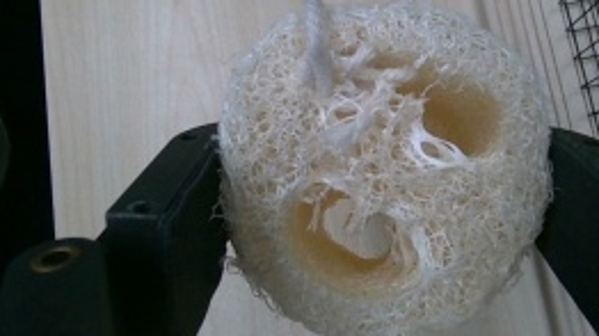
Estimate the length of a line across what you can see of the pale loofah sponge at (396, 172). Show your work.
Actual size ≈ 5.1 cm
Opposite edges: (225, 164), (547, 179)
Apparent size = √((547 − 225)² + (179 − 164)²) = 322 px
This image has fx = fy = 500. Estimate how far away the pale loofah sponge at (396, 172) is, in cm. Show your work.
Depth = focal length × actual size ÷ apparent size = 500 × 5.1 ÷ 322 = 7.9 cm
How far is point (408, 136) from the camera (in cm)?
7.4
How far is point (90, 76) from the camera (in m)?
0.238
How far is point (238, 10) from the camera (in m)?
0.238
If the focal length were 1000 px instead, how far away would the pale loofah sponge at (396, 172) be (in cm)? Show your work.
Depth = focal length × actual size ÷ apparent size = 1000 × 5.1 ÷ 322 = 15.8 cm
